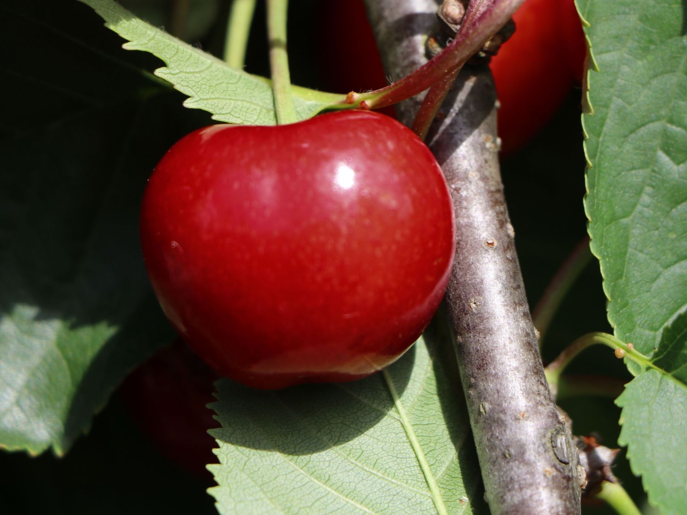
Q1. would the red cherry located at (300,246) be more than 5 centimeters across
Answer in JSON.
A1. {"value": false}

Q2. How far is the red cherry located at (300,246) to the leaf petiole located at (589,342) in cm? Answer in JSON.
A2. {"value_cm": 2.9}

